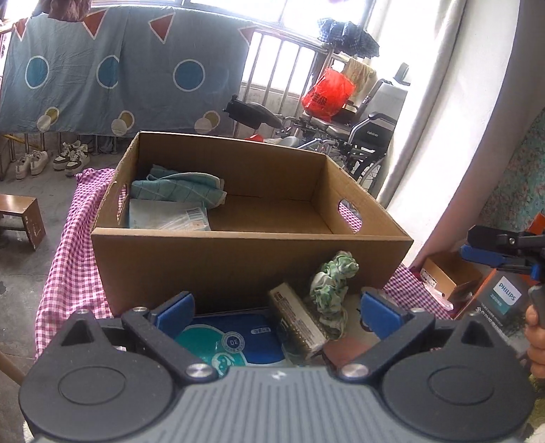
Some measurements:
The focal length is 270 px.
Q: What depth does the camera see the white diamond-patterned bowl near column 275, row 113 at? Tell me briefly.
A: I can't find the white diamond-patterned bowl in this picture.
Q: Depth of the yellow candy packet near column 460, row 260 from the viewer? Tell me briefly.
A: The camera can't see the yellow candy packet from here.
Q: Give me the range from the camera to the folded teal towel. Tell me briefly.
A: It's about 39.9 cm away.
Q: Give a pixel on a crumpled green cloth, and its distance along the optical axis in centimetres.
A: column 332, row 285, 23.4 cm
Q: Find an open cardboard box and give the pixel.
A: column 240, row 253
